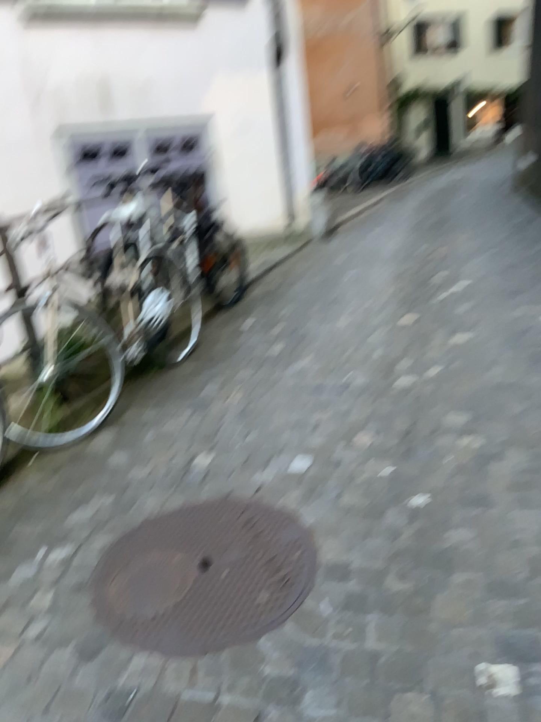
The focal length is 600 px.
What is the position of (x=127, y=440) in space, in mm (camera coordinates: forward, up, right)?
(2928, -424, -695)

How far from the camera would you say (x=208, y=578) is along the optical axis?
1916mm

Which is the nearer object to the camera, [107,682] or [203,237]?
[107,682]

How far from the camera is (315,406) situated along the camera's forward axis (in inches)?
119

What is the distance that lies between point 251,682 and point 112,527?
0.91 meters

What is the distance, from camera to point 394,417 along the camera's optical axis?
2803mm

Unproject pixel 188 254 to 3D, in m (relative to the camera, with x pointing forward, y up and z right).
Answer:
(4.15, 0.69, -0.56)

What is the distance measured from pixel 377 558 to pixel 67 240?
2013 mm

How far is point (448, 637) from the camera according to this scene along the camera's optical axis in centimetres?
157

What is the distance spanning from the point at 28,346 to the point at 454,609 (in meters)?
2.17

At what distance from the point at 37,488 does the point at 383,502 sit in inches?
57.4

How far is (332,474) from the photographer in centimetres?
240

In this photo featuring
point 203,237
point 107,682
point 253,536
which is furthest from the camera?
point 203,237

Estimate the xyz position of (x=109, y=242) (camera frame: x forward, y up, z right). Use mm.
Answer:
(3715, 684, -987)

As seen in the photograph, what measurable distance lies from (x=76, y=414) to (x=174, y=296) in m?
0.99

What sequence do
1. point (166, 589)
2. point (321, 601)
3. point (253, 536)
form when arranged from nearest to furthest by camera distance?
point (321, 601) → point (166, 589) → point (253, 536)

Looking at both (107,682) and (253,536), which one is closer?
(107,682)

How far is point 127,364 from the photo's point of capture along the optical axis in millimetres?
3457

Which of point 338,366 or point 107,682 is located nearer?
point 107,682

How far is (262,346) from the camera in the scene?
13.0 feet

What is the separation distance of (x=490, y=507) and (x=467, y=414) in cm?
73

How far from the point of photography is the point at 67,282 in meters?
3.09

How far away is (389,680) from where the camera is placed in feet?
4.81
